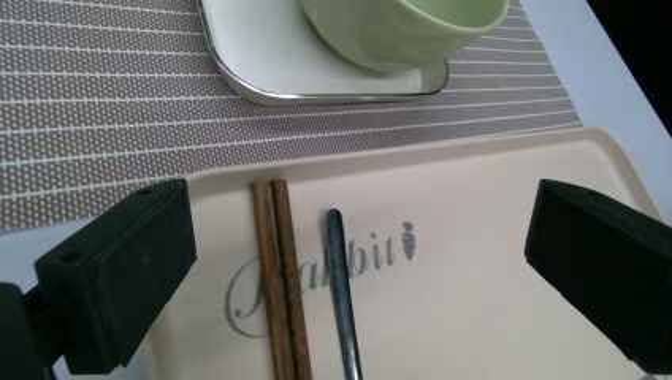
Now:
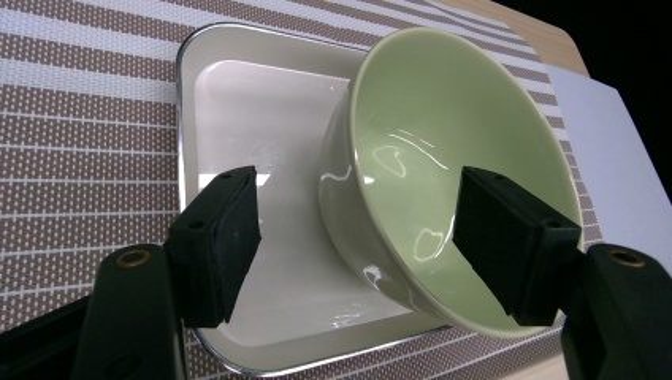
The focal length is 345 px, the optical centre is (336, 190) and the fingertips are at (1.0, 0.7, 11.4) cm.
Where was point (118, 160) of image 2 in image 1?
out of view
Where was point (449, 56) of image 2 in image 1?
out of view
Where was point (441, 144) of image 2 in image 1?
out of view
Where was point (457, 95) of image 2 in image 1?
out of view
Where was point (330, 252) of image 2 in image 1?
[316, 48]
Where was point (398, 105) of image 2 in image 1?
out of view
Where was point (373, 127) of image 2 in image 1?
out of view
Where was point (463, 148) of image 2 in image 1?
out of view
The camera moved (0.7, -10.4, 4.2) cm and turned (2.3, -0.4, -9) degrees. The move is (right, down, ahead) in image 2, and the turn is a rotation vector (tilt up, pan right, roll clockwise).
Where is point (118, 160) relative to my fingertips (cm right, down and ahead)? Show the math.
In image 1: out of view, so can't triangulate
Depth ≈ 13.5 cm
Right of the camera = (x - centre x) × depth / focal length = (118 - 336) × 13.5 / 345 = -8.5 cm
Down from the camera = (y - centre y) × depth / focal length = (160 - 190) × 13.5 / 345 = -1.2 cm
From the fingertips = (right, down, depth) - fingertips = (-8.5, -1.2, 13.5) - (1.0, 0.7, 11.4) = (-9.5, -1.9, 2.1) cm
Between the fingers? no
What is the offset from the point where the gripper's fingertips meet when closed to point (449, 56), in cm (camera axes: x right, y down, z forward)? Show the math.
In image 1: out of view, so can't triangulate
Depth ≈ 15.4 cm
Right of the camera = (x - centre x) × depth / focal length = (449 - 336) × 15.4 / 345 = 5.0 cm
Down from the camera = (y - centre y) × depth / focal length = (56 - 190) × 15.4 / 345 = -6.0 cm
From the fingertips = (right, down, depth) - fingertips = (5.0, -6.0, 15.4) - (1.0, 0.7, 11.4) = (4.0, -6.7, 4.0) cm
Between the fingers? no
